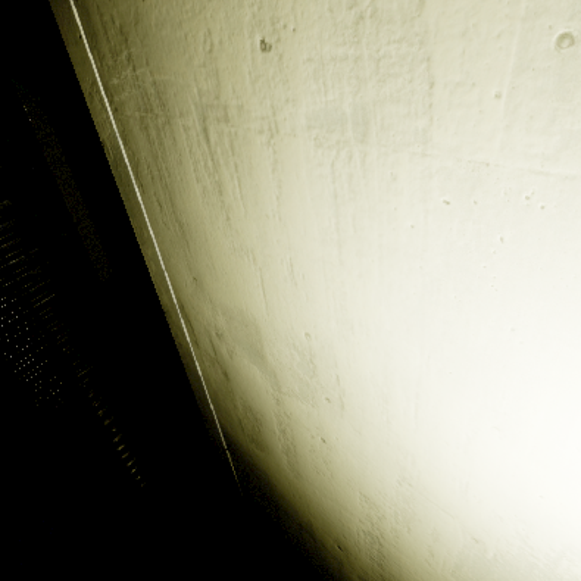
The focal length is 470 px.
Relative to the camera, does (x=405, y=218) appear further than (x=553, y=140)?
Yes

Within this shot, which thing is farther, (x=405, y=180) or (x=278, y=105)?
(x=278, y=105)

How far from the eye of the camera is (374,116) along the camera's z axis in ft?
5.36

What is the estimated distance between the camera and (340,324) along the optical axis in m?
2.41

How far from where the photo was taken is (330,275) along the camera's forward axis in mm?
2259

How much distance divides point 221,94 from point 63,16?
1.31m

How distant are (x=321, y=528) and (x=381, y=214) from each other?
3.36 m

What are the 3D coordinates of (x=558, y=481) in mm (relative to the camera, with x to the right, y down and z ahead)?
(1079, 772, 1992)

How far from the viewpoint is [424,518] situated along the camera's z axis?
2.89 metres

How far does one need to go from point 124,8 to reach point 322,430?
270 centimetres

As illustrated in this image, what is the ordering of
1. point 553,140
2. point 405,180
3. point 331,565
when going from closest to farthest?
point 553,140 → point 405,180 → point 331,565

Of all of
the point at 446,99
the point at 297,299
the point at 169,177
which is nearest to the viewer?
the point at 446,99

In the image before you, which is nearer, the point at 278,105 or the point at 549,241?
the point at 549,241

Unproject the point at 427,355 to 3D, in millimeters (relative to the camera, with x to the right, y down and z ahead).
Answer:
(594, 281, 2106)

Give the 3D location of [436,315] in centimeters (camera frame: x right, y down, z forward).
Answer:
(59, 10, 194)

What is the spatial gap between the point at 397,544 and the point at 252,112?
2.98m

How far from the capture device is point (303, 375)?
2.96 meters

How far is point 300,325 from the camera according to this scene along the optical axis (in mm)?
2672

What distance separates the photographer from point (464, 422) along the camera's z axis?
2183 millimetres

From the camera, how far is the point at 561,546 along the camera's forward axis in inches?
86.4

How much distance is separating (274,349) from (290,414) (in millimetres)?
622

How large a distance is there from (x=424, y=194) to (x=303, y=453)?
2.51 meters

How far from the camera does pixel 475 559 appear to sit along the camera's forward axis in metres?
2.74
